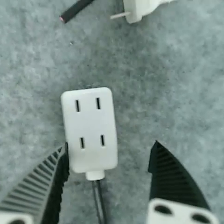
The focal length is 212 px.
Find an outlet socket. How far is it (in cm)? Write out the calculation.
Location: (88, 128)
Edges: (85, 89), (95, 179)
Size in pixels = √((95 − 85)² + (179 − 89)²) = 91 px
True size ≈ 5.7 cm
Distance from the camera = focal length × true size / size in pixels = 212 × 5.7 / 91 = 13.3 cm
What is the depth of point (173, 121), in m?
0.146
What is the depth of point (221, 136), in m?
0.151
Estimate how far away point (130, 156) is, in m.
0.148
